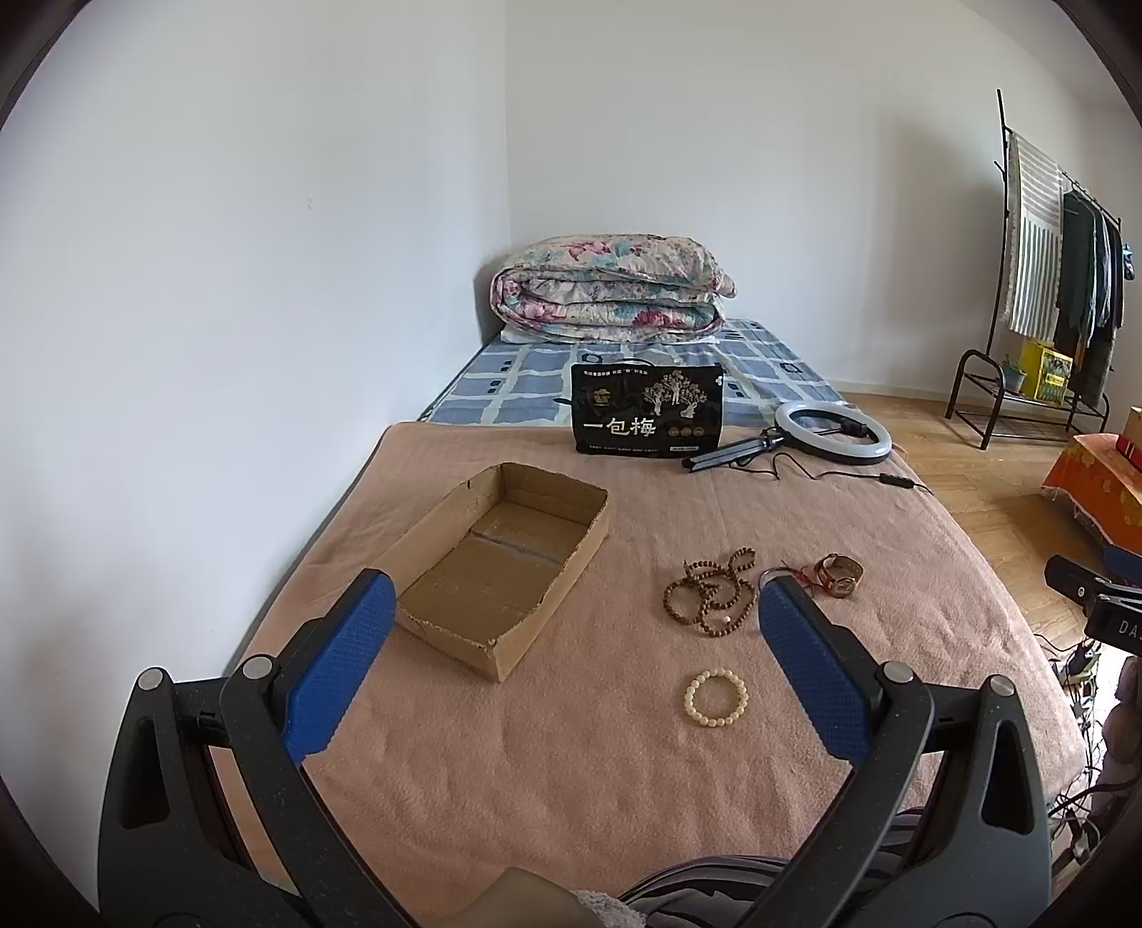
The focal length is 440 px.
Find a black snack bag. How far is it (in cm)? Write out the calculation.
Pixel: (644, 410)
Edges: (572, 409), (721, 411)
Apparent size = sqrt((721 - 572)^2 + (411 - 409)^2) = 149 px
Physical size ≈ 23.6 cm
Distance = focal length * physical size / apparent size = 440 * 23.6 / 149 = 69.7 cm
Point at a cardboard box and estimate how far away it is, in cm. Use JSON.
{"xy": [485, 568], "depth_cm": 49.0}
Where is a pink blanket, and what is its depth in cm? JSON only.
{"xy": [577, 772], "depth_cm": 28.6}
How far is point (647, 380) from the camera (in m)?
0.662
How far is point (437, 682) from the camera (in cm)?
35.9
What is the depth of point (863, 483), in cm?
62.0
